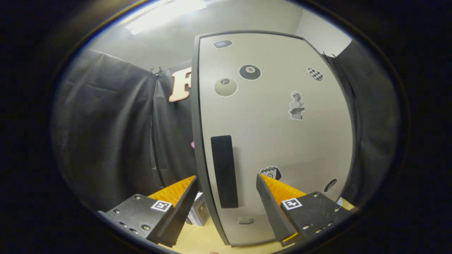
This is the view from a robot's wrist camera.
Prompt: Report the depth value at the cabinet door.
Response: Close to 185 mm.

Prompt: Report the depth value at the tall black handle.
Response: Close to 182 mm.

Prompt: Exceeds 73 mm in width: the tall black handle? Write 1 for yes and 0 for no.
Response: 0

